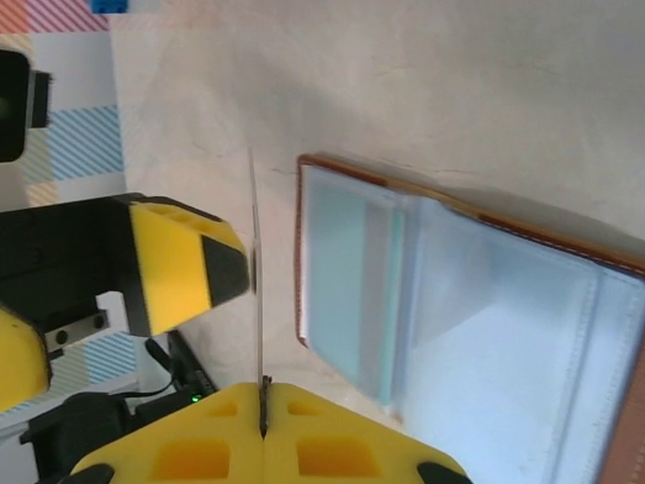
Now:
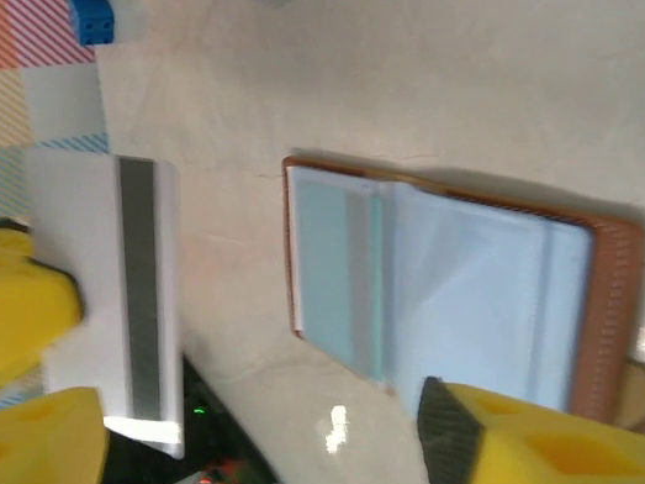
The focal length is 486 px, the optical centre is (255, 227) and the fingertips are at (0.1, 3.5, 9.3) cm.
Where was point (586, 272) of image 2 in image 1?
[641, 330]
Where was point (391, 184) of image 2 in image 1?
[416, 199]
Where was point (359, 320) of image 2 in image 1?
[369, 339]
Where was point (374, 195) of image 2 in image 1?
[396, 209]
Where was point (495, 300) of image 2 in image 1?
[526, 344]
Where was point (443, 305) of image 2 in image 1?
[465, 339]
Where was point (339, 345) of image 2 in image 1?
[345, 360]
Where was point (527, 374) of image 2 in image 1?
[557, 431]
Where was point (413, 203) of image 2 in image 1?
[440, 223]
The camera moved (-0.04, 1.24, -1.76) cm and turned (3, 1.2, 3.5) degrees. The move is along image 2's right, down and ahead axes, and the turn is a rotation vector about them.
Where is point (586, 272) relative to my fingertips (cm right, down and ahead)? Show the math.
Same point in image 1: (641, 330)
Lens distortion: small
Corrected for the turn = (641, 330) rotated by (-3, -1.2, -3.5) degrees = (635, 331)
Shift in y = 331 - 272 = 59 px
Pixels from centre = 331 - 227 = 104 px
Depth = (focal length · move down - pixels from centre · move ahead) / shift = (486 · 1.24 - 104 · (-1.76)) / 59 = (602.64 - (-183.04)) / 59 = 785.68 / 59 = 13.3 cm
Right of the camera = (x - centre x) · depth / focal length = (586 - 255) · 13.3 / 486 = 9.1 cm
Down from the camera = (y - centre y) · depth / focal length = (272 - 227) · 13.3 / 486 = 1.2 cm
Offset = (right, down, depth) - fingertips = (9.1, 1.2, 13.3) - (0.1, 3.5, 9.3) = (9.0, -2.3, 4.0) cm
If I closed now, would that point be between the fingertips? no
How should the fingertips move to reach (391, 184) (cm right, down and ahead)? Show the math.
Same point in image 1: (416, 199)
Lens distortion: small
Corrected for the turn = (416, 199) rotated by (-3, -1.2, -3.5) degrees = (403, 215)
Shift in y = 215 - 184 = 31 px
Pixels from centre = 215 - 227 = -12 px
Depth = (focal length · move down - pixels from centre · move ahead) / shift = (486 · 1.24 - (-12) · (-1.76)) / 31 = (602.64 - 21.12) / 31 = 581.52 / 31 = 18.8 cm
Right of the camera = (x - centre x) · depth / focal length = (391 - 255) · 18.8 / 486 = 5.3 cm
Down from the camera = (y - centre y) · depth / focal length = (184 - 227) · 18.8 / 486 = -1.7 cm
Offset = (right, down, depth) - fingertips = (5.3, -1.7, 18.8) - (0.1, 3.5, 9.3) = (5.2, -5.2, 9.5) cm
If I closed now, would that point be between the fingertips? no
